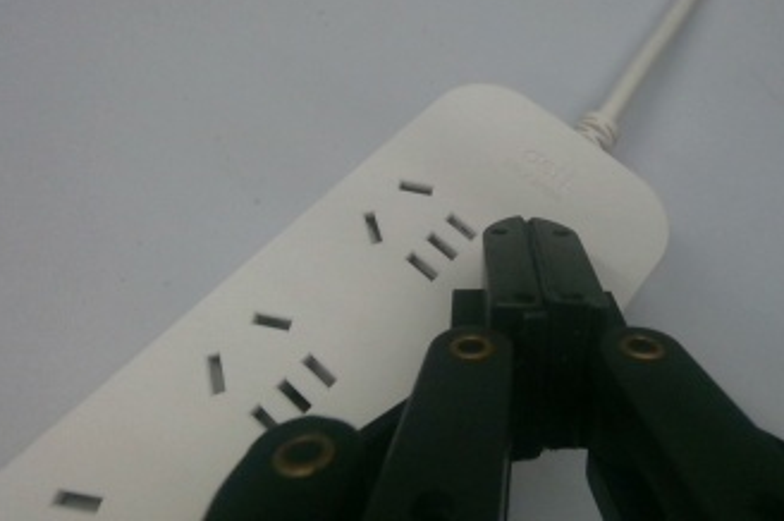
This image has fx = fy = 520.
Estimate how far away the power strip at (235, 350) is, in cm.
10.1
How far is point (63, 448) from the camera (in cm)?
8.9
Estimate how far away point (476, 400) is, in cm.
6.3
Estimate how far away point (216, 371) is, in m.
0.10
